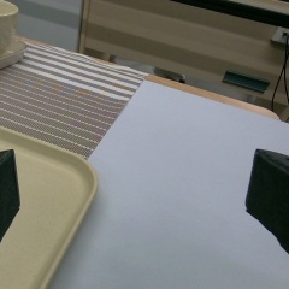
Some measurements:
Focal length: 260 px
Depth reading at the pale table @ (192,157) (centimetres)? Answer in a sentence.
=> Measured from the camera, the pale table @ (192,157) is 26.3 centimetres away.
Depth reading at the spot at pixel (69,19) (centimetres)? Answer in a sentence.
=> Measured from the camera, the spot at pixel (69,19) is 136.5 centimetres away.
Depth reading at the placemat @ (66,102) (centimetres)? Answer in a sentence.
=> Measured from the camera, the placemat @ (66,102) is 28.8 centimetres away.
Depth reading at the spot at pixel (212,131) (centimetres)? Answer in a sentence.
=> Measured from the camera, the spot at pixel (212,131) is 31.8 centimetres away.
